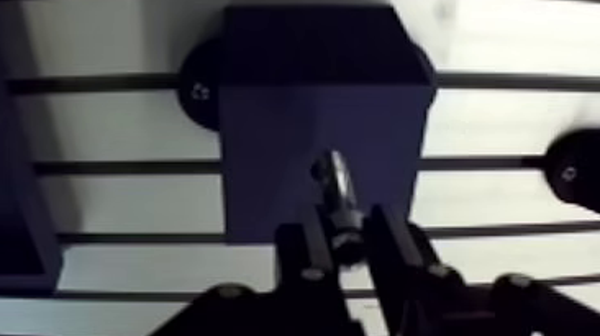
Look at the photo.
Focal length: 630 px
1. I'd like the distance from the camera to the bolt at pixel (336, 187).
19.1 centimetres
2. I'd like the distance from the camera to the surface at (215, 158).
31.5 centimetres
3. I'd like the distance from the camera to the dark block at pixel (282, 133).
22.2 centimetres
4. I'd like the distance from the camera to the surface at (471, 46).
28.4 centimetres
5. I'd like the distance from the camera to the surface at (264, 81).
21.3 centimetres
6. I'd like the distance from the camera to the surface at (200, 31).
27.2 centimetres
